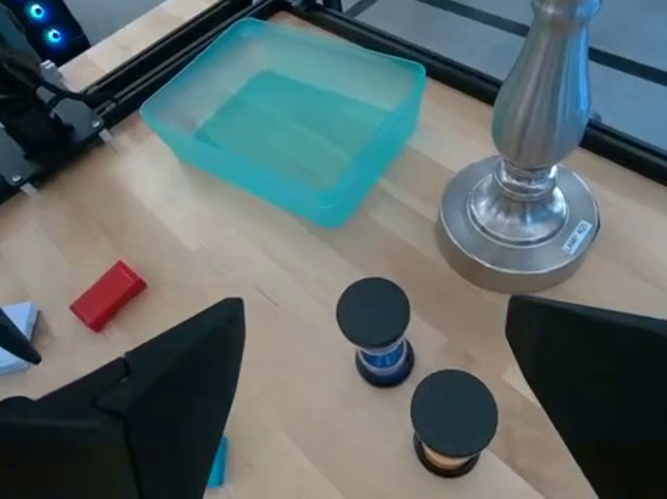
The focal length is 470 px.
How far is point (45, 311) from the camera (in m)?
0.450
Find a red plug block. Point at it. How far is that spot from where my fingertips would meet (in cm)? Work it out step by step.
Where the fingertips would meet: pixel (383, 318), depth ~ 10.9 cm
Red plug block: pixel (118, 286), depth ~ 43.5 cm
Ahead = object depth - fingertip depth = 43.5 - 10.9 = 32.6 cm
Right of the fingertips ~ -21.6 cm
Down from the fingertips ~ 2.5 cm
Total distance = sqrt(ahead**2 + right**2 + down**2) = sqrt(32.6**2 + (-21.6)**2 + 2.5**2) = 39.2 cm
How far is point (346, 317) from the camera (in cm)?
29.4
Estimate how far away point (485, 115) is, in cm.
50.1
